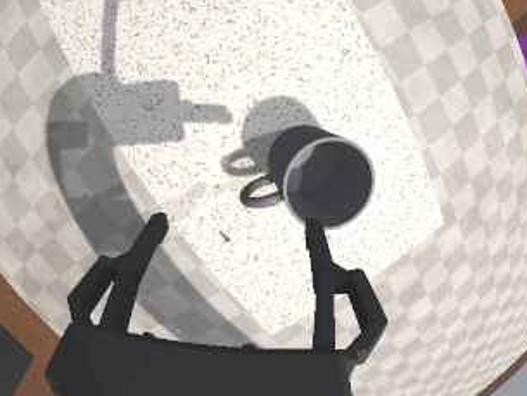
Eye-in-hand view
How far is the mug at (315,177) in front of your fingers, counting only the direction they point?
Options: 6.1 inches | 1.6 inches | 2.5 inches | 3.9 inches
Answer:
6.1 inches
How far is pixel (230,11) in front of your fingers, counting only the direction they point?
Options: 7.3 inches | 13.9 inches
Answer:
7.3 inches
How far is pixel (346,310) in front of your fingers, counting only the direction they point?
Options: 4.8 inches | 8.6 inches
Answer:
4.8 inches
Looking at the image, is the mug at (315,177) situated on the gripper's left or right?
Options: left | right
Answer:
right
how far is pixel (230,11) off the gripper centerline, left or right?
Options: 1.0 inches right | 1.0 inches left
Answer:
1.0 inches left
